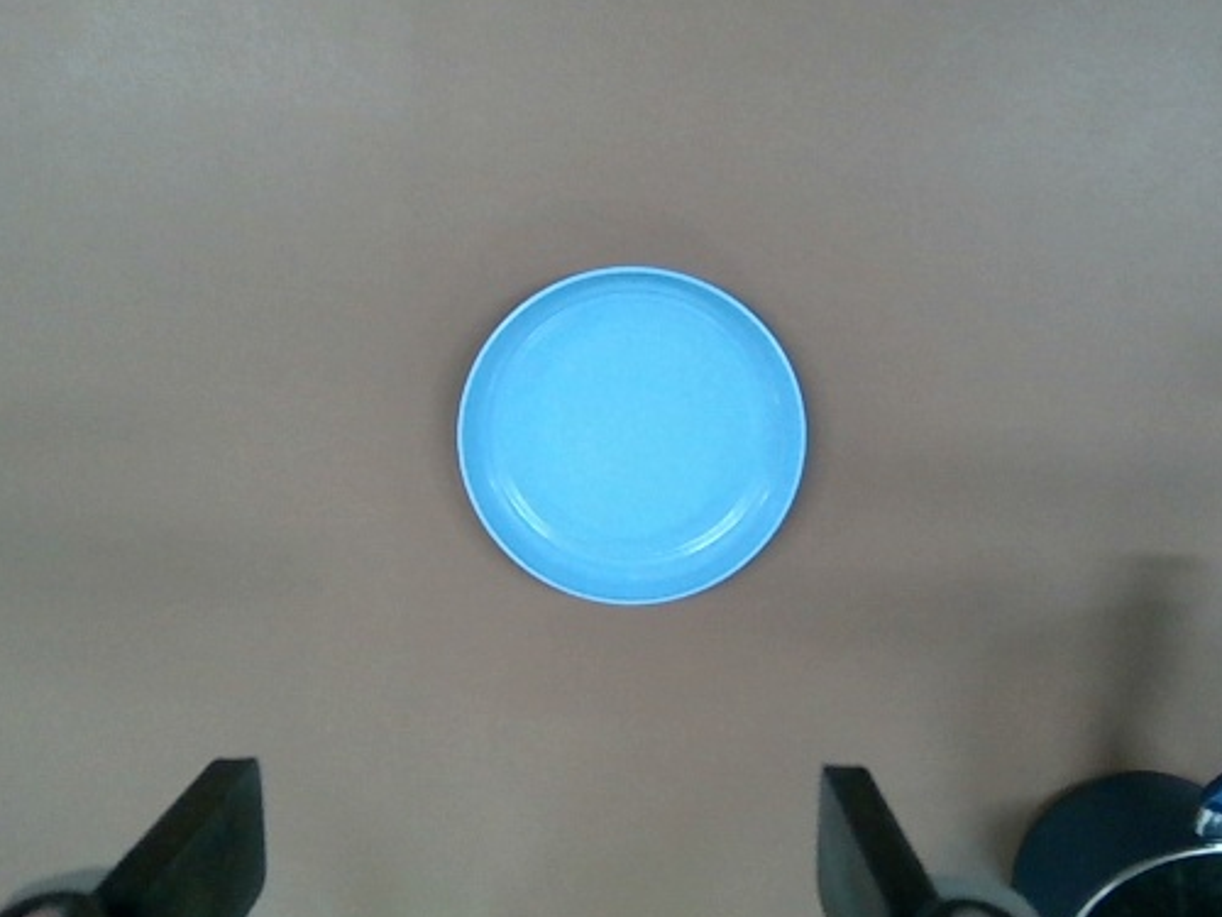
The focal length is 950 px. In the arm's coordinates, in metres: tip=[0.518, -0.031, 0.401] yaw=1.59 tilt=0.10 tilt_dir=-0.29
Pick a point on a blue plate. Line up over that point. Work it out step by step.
Blue plate: pixel (631, 409)
Spot straight below the gripper: (608, 399)
Gap right in the image: about 0.014 m
Gap up in the image: about -0.006 m
Image right, in the arm's axes = (cos(yaw), sin(yaw)) = (cos(1.59), sin(1.59)) = (-0.019, 1.000)
Image up, in the arm's axes = (-sin(yaw), cos(yaw)) = (-1.000, -0.019)
Move = gap right * image right + gap up * image up = 0.014 * (-0.019, 1.000) + (-0.006) * (-1.000, -0.019) = (0.006, 0.014) m
Target = tip + move = (0.518, -0.031) + (0.006, 0.014) = (0.524, -0.017) m
Length of the move = sqrt(0.006^2 + 0.014^2) = 0.015 m
Lined up before the move (within 0.02 m)? 0.015 < 0.02, so yes
